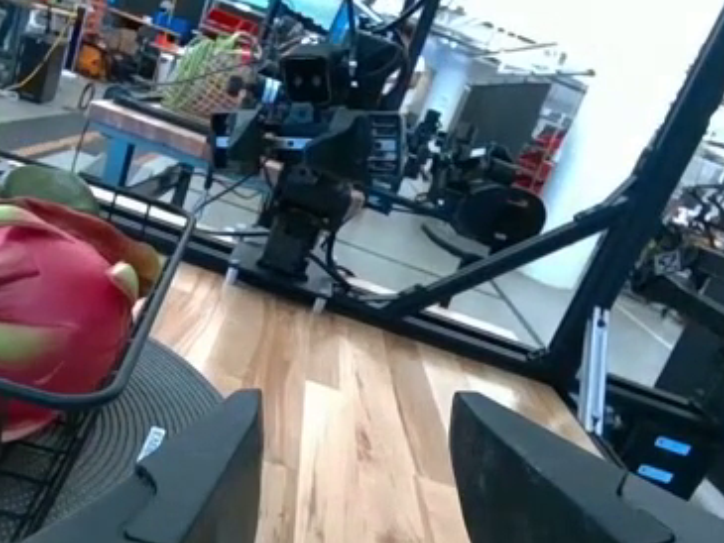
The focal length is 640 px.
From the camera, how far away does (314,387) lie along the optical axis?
21.67 inches

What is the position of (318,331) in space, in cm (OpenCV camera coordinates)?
(-4.8, 6.5, 67.8)

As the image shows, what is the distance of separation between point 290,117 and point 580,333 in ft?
1.38

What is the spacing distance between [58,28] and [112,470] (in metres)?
4.99

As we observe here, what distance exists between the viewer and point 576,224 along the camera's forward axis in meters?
0.75

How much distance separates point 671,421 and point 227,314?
1.856 ft

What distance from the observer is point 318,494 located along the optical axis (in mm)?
405

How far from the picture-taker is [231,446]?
0.08m

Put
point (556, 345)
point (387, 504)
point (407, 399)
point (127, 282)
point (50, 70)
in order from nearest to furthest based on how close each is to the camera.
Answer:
1. point (127, 282)
2. point (387, 504)
3. point (407, 399)
4. point (556, 345)
5. point (50, 70)

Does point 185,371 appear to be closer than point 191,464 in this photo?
No

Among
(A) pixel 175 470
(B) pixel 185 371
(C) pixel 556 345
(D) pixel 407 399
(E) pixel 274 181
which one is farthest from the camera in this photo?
(C) pixel 556 345

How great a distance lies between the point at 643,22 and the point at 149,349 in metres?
4.92

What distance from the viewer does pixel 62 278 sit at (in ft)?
0.85

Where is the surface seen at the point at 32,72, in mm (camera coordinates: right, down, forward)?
(-2367, -1431, 4502)

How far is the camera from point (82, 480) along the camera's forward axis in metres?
0.33

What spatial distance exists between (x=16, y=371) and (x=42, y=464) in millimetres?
120

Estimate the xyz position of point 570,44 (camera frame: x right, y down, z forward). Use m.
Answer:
(1.422, -1.559, 4.649)

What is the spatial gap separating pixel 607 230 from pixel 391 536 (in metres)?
0.49

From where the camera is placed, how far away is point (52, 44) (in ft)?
14.66

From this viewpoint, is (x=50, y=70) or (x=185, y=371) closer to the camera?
(x=185, y=371)

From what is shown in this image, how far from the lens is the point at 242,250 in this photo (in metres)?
0.77

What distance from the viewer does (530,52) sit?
463.1cm

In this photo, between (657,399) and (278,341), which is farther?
(657,399)
